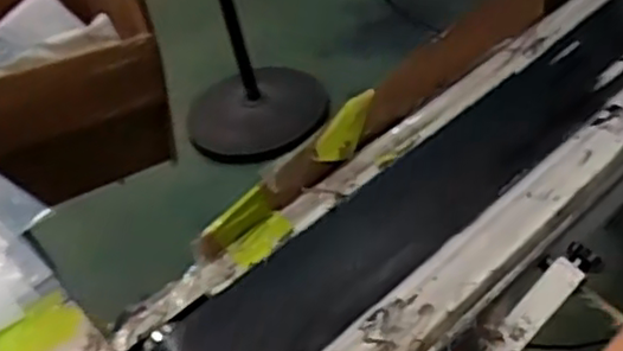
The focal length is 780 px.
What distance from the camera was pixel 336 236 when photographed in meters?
0.820

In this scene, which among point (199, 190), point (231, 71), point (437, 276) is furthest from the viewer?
point (231, 71)

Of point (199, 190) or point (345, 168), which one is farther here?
point (199, 190)

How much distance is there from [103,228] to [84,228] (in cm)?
4.5

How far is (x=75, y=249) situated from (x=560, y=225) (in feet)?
4.365

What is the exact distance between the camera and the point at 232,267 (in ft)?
2.700

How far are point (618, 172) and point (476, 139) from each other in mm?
164

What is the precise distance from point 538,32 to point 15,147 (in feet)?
2.678

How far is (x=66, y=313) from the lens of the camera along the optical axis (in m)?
0.820

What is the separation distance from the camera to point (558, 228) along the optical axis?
779mm

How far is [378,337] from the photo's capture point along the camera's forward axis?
729 mm

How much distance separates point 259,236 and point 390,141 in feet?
0.630

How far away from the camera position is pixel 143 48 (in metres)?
1.290

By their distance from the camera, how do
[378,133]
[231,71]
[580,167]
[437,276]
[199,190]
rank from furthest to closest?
1. [231,71]
2. [199,190]
3. [378,133]
4. [580,167]
5. [437,276]

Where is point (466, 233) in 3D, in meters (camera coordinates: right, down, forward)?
(0.158, 0.058, 0.786)

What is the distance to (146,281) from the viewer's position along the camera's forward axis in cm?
192.6

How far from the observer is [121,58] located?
1272 millimetres

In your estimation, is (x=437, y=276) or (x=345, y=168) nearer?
(x=437, y=276)

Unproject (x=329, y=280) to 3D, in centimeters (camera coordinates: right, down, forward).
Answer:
(2.0, 10.3, 78.3)

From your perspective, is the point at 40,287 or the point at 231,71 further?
the point at 231,71

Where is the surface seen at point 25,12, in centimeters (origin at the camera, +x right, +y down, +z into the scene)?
(-44.2, -25.6, 127.1)

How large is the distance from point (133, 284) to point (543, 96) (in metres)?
1.244

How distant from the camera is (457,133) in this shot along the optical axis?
901 millimetres
